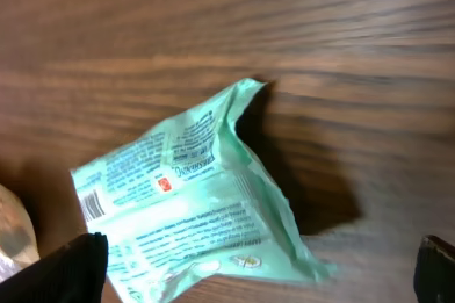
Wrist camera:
<question>How far ahead, along the approach direction, is the packet seen at (x=183, y=201) from the gripper fingers?
(A) 44 millimeters
(B) 8 millimeters
(C) 25 millimeters
(D) 14 millimeters</question>
<answer>(A)</answer>
<question>what's the side-to-side gap from the fingers to the packet seen at (x=183, y=201)
(A) 28 millimeters to the left
(B) 28 millimeters to the right</question>
<answer>(A)</answer>
